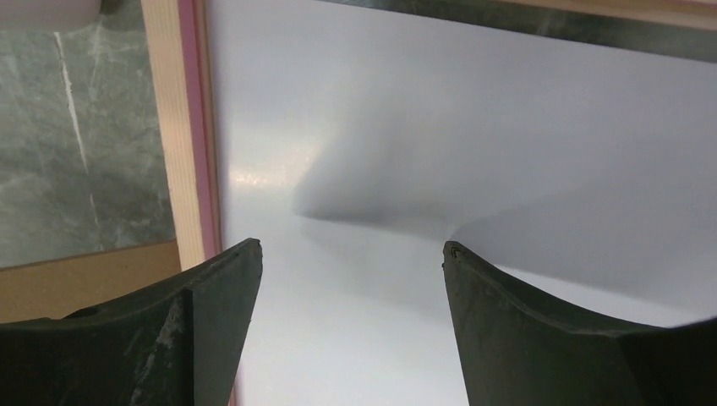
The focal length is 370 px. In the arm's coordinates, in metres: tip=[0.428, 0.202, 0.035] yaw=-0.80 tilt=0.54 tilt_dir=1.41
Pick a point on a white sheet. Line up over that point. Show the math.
White sheet: at (465, 127)
Going straight down, the gripper lands at: (364, 228)
Offset right in the image ~ 0.037 m
Offset up in the image ~ 0.047 m
Image right, in the arm's axes = (cos(yaw), sin(yaw)) = (cos(-0.80), sin(-0.80)) = (0.697, -0.717)
Image up, in the arm's axes = (-sin(yaw), cos(yaw)) = (0.717, 0.697)
Move = offset right * image right + offset up * image up = 0.037 * (0.697, -0.717) + 0.047 * (0.717, 0.697) = (0.059, 0.006) m
Target = tip + move = (0.428, 0.202) + (0.059, 0.006) = (0.487, 0.208) m
Distance to move = sqrt(0.059**2 + 0.006**2) = 0.059 m
Lined up already (within 0.02 m)? 0.059 >= 0.02, so no
